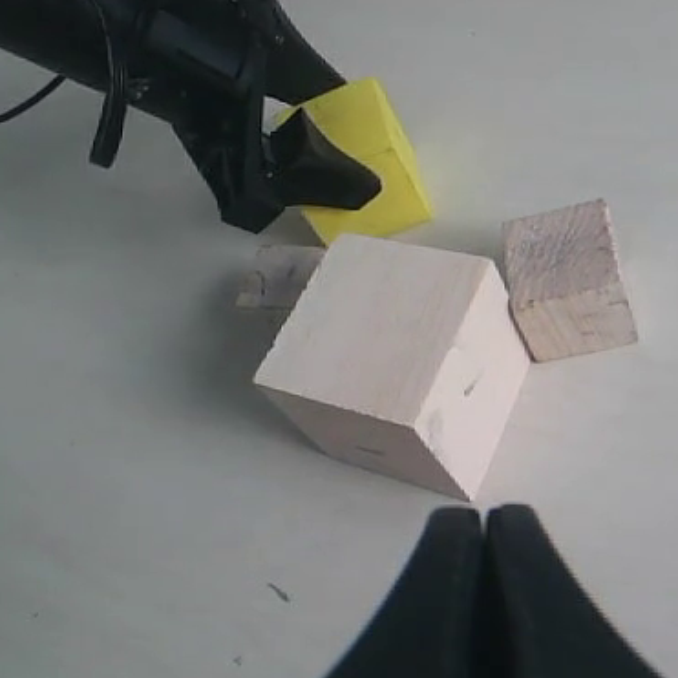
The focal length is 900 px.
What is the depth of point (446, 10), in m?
0.605
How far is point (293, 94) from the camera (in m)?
0.473
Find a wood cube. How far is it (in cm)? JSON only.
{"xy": [395, 362], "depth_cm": 35.9}
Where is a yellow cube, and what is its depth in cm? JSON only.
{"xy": [355, 116], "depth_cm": 46.6}
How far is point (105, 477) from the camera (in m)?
0.478
